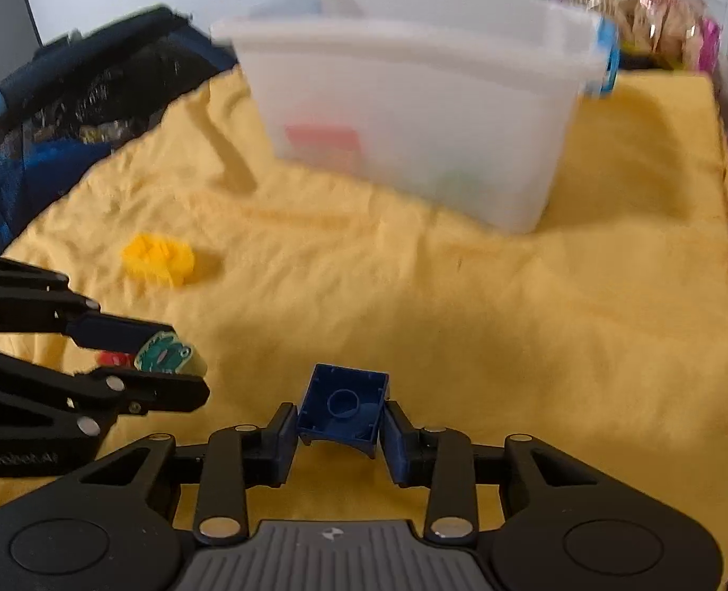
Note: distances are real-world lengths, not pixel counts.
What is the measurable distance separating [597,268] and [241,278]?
0.728 ft

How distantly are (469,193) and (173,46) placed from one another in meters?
1.016

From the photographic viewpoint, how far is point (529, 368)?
7.00 inches

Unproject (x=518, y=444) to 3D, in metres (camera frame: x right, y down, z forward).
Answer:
(0.038, 0.035, 0.086)

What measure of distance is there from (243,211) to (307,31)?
129 mm

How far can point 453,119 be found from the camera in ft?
0.664

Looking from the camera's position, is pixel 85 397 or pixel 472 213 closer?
pixel 85 397

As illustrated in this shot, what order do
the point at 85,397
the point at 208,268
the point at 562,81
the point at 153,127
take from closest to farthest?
the point at 85,397, the point at 562,81, the point at 208,268, the point at 153,127

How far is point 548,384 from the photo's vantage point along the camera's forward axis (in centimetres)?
17.2

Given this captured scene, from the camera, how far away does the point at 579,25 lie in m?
0.213

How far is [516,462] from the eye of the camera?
3.03 inches

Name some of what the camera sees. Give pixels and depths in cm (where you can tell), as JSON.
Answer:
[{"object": "yellow brick", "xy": [159, 259], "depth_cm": 22.5}, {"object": "yellow cloth", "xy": [503, 309], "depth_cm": 19.9}, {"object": "dark blue bag", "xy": [52, 123], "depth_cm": 76.7}, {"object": "frog block", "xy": [169, 359]}, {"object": "dark blue building brick", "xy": [344, 409], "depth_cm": 13.6}]

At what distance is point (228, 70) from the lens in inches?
26.30

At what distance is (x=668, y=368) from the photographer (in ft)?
0.544

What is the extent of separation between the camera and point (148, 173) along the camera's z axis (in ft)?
1.047

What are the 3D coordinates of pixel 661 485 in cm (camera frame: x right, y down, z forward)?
(14.2, 8.5, 13.0)

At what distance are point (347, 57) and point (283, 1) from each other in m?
0.138

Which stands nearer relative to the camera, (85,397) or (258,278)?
(85,397)
